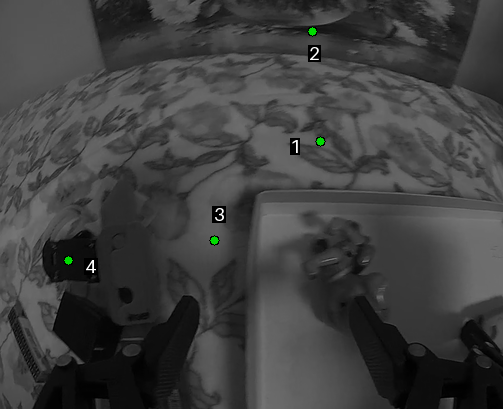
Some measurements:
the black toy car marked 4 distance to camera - 6 inches
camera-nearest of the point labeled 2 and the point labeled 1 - The point labeled 1
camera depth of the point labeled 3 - 7 inches
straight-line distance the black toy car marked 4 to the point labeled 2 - 15 inches
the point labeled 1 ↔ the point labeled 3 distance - 5 inches
